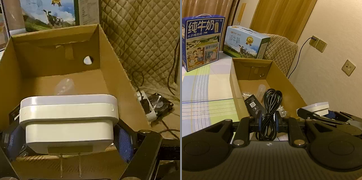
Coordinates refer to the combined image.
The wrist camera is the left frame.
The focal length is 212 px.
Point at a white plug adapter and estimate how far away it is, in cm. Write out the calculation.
Pixel: (68, 118)
Edges: (22, 127), (116, 124)
Span in the image = √((116 − 22)² + (127 − 124)²) = 94 px
Real span ≈ 5.4 cm
Distance = focal length × real span ÷ span in the image = 212 × 5.4 ÷ 94 = 12.2 cm
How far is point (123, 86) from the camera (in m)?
0.334
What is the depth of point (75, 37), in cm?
49.2
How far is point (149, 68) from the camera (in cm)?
89.4
